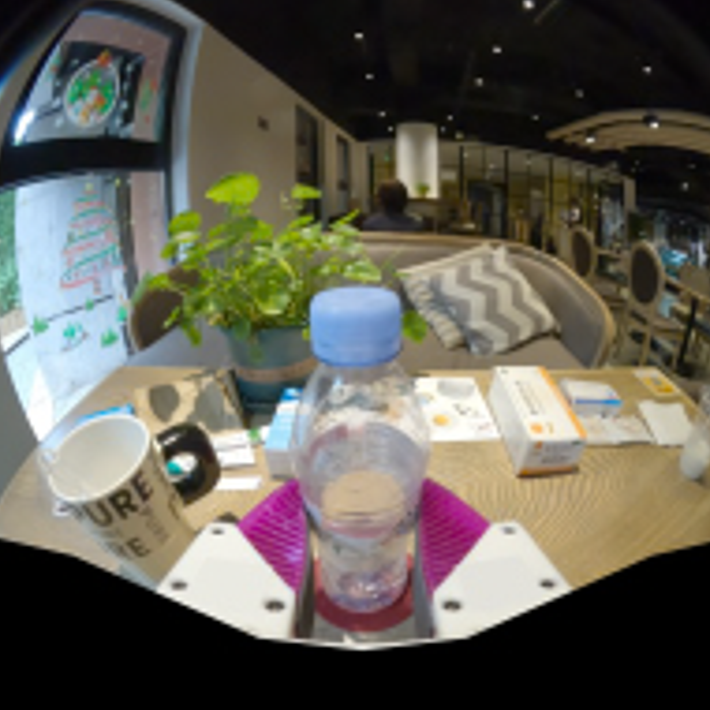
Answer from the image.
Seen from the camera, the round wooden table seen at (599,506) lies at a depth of 9in.
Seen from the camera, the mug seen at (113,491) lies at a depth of 5in.
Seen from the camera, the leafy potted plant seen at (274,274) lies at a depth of 13in.
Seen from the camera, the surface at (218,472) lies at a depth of 9in.
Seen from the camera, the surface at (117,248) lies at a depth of 44in.
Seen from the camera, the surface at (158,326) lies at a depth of 45in.
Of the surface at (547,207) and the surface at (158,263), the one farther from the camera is the surface at (547,207).
